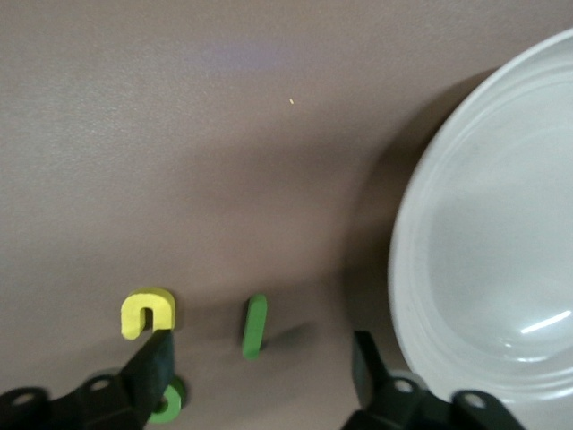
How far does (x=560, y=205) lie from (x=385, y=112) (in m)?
0.101

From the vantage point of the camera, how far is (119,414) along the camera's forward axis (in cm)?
9.0

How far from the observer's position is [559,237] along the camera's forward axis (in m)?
0.175

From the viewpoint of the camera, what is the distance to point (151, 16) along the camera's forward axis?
0.470ft

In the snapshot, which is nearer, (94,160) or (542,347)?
(94,160)

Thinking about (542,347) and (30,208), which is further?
(542,347)

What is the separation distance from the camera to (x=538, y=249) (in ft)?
0.576

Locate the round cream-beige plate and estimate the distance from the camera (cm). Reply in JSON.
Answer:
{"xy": [483, 260], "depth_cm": 17.3}

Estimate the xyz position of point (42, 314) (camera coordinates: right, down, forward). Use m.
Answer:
(-0.118, 0.047, 0.165)

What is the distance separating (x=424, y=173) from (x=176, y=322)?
136 millimetres

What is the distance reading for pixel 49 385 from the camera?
17.3 cm

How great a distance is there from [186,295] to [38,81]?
113 millimetres

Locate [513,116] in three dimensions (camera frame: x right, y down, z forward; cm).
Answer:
(10.3, -4.6, 15.7)

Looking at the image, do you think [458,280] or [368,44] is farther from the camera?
[458,280]

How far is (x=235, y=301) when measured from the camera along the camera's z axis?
17.2cm

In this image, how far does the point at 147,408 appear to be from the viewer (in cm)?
12.3

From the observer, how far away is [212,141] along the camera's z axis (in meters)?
0.155

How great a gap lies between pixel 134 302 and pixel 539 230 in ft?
0.660
